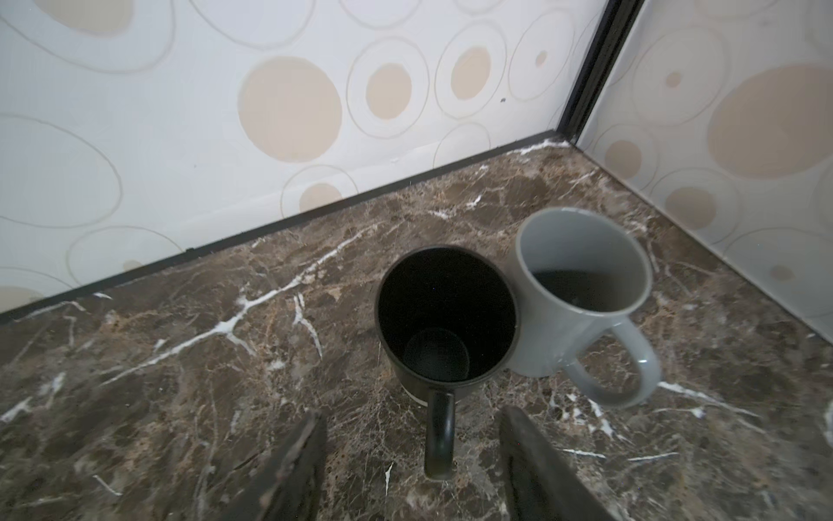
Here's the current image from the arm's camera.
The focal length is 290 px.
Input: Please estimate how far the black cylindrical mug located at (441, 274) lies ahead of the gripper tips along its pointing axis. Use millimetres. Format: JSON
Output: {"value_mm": 128}
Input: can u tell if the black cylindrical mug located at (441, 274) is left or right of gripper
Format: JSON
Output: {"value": "right"}
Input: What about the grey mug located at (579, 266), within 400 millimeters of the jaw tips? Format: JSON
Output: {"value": true}
